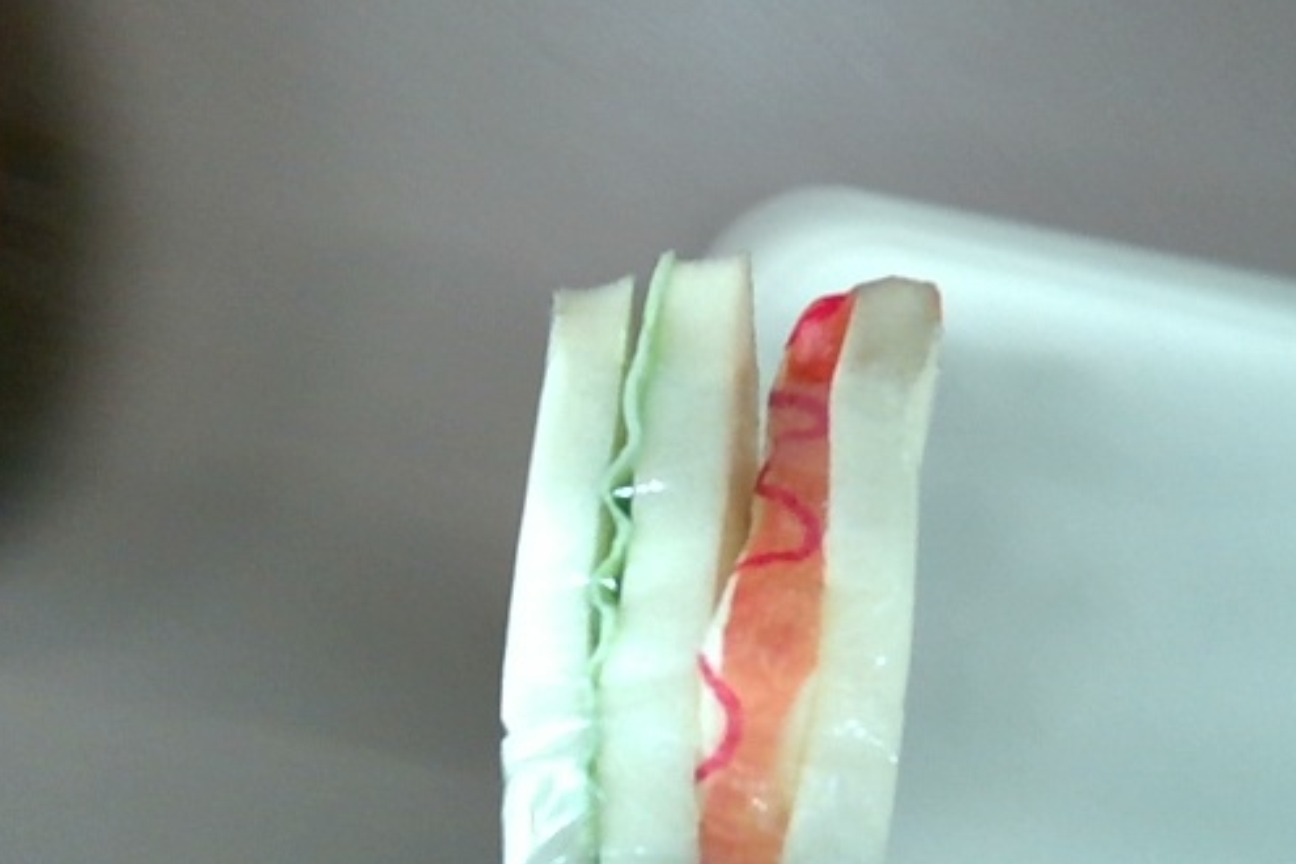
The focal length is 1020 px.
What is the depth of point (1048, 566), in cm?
25.5
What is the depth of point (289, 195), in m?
0.245
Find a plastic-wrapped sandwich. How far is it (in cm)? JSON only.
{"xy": [705, 661], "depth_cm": 11.3}
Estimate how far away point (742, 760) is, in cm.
10.9
